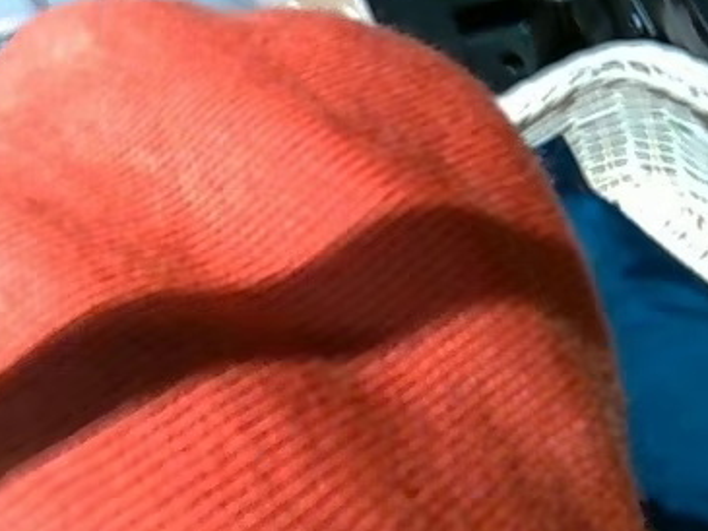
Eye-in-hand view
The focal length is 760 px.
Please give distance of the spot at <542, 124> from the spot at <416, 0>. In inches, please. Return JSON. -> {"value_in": 3.1}
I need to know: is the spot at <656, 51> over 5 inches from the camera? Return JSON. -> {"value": true}
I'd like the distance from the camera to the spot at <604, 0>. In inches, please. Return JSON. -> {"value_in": 11.7}
